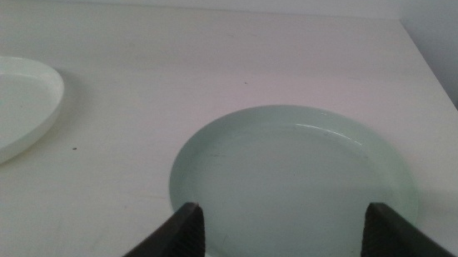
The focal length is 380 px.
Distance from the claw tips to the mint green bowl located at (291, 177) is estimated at 20 cm.
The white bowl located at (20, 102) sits 36 cm from the gripper's fingertips.
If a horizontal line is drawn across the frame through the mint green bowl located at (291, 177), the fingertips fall below it.
